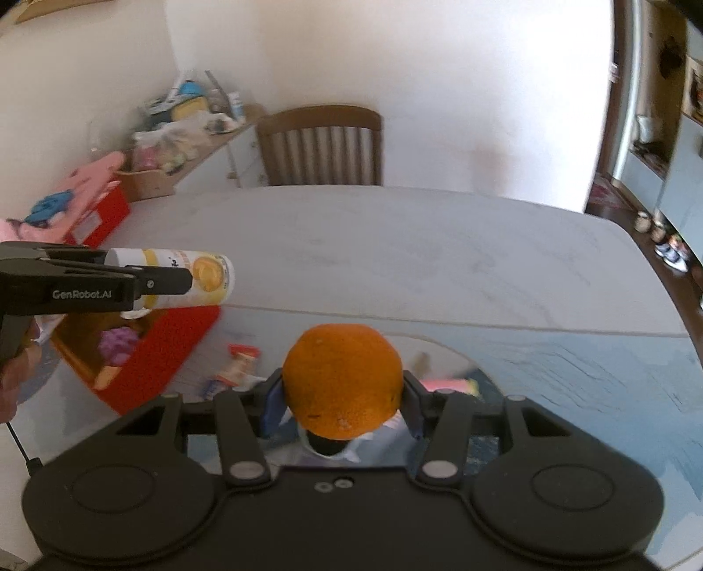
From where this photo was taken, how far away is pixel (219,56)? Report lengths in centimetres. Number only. 89.6
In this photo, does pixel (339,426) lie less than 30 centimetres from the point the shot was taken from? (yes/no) Yes.
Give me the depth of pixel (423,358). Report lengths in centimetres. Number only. 30.8
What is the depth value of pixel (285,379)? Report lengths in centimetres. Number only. 12.0
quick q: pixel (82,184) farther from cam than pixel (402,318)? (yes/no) Yes.
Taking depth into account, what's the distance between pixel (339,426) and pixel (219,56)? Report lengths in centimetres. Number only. 131.0
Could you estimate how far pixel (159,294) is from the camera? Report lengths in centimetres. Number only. 18.2
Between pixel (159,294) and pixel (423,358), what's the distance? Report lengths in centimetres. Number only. 23.7
